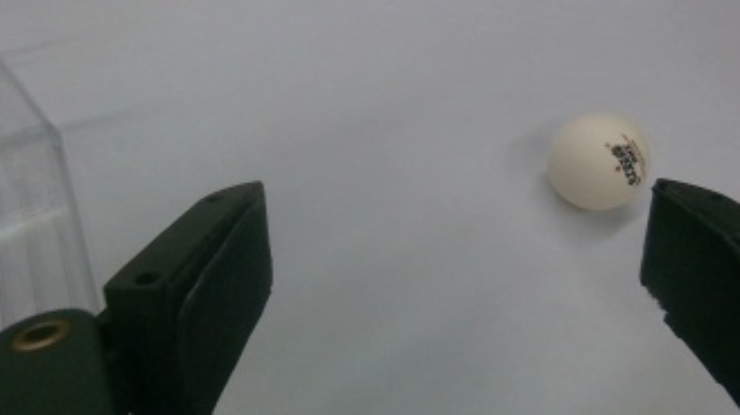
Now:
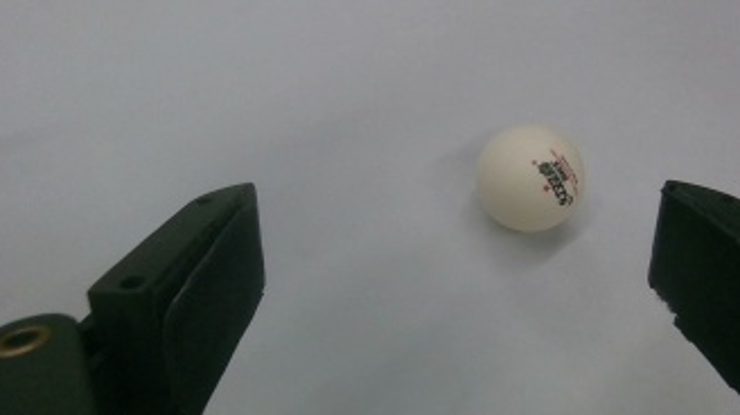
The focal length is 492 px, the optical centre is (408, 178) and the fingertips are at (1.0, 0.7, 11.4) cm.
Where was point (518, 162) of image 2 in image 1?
[591, 145]
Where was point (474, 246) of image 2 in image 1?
[544, 223]
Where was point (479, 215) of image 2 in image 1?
[548, 195]
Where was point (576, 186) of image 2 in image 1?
[643, 167]
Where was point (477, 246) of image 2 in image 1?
[543, 226]
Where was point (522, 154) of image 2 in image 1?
[595, 137]
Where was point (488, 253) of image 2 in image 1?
[557, 230]
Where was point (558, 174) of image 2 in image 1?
[629, 157]
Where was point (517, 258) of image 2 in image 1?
[582, 235]
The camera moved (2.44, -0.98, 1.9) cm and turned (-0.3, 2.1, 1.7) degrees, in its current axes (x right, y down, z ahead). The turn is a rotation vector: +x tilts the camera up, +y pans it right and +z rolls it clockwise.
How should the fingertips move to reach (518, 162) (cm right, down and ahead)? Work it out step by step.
Match in image 1: (591, 145)
Lens distortion: small
Without the rotation = (591, 145) rotated by (0.3, -2.1, -1.7) degrees = (570, 138)
Disparity in x = 570 − 518 = 52 px
Pixels from centre = 570 − 408 = 162 px
Depth = (focal length × move right − pixels from centre × move ahead) / disparity = (492 × 2.44 − 162 × 1.9) / 52 = (1200.48 − 307.8) / 52 = 892.68 / 52 = 17.2 cm
Right of the camera = (x − centre x) × depth / focal length = (518 − 408) × 17.2 / 492 = 3.8 cm
Down from the camera = (y − centre y) × depth / focal length = (162 − 178) × 17.2 / 492 = -0.6 cm
Offset = (right, down, depth) − fingertips = (3.8, -0.6, 17.2) − (1.0, 0.7, 11.4) = (2.8, -1.3, 5.8) cm
Between the fingers? no
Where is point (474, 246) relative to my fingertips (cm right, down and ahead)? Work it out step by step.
Match in image 1: (544, 223)
Lens distortion: small
Without the rotation = (544, 223) rotated by (0.3, -2.1, -1.7) degrees = (526, 216)
Disparity in x = 526 − 474 = 52 px
Pixels from centre = 526 − 408 = 118 px
Depth = (focal length × move right − pixels from centre × move ahead) / disparity = (492 × 2.44 − 118 × 1.9) / 52 = (1200.48 − 224.2) / 52 = 976.28 / 52 = 18.8 cm
Right of the camera = (x − centre x) × depth / focal length = (474 − 408) × 18.8 / 492 = 2.5 cm
Down from the camera = (y − centre y) × depth / focal length = (246 − 178) × 18.8 / 492 = 2.6 cm
Offset = (right, down, depth) − fingertips = (2.5, 2.6, 18.8) − (1.0, 0.7, 11.4) = (1.5, 1.9, 7.4) cm
Between the fingers? no
